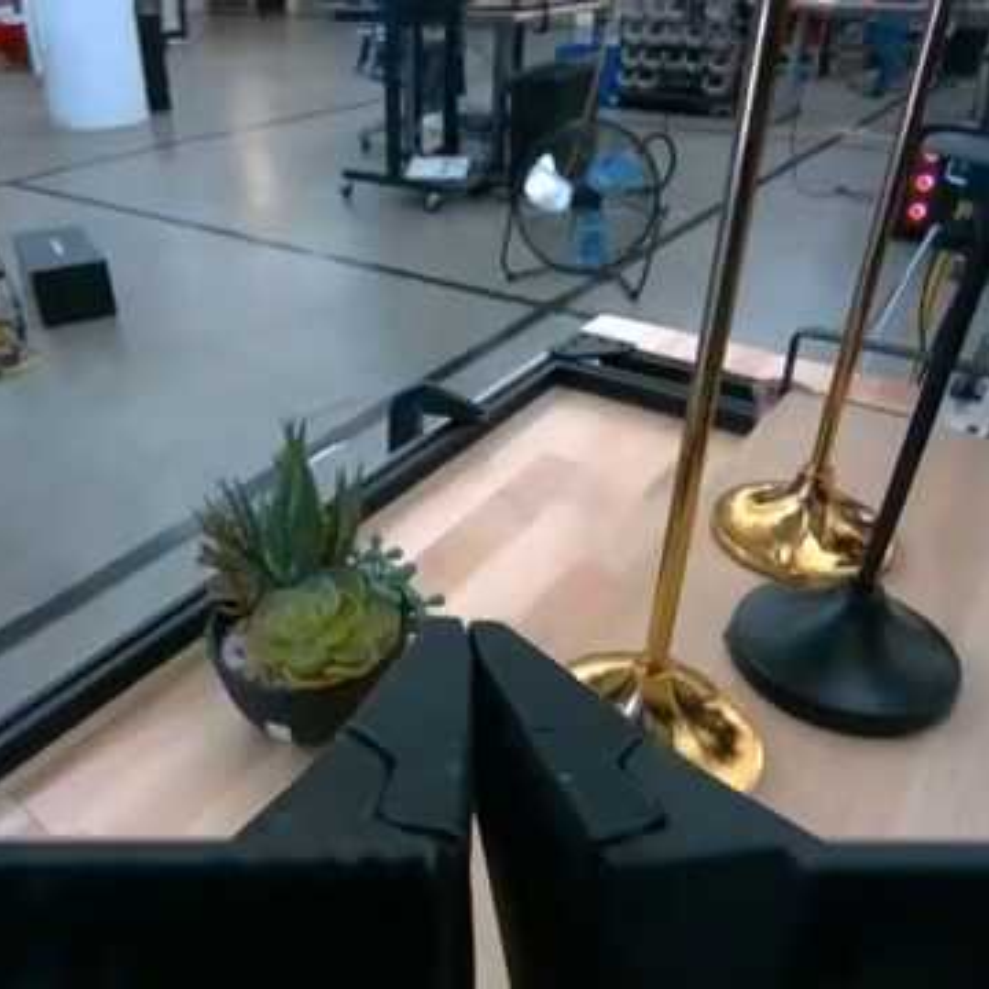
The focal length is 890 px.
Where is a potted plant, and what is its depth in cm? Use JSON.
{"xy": [320, 608], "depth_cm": 42.4}
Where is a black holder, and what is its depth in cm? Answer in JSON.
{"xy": [847, 657], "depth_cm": 26.7}
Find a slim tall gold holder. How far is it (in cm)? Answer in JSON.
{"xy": [792, 526], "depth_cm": 33.3}
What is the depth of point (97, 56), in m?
5.221
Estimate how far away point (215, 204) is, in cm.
440.0
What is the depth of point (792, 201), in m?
4.272
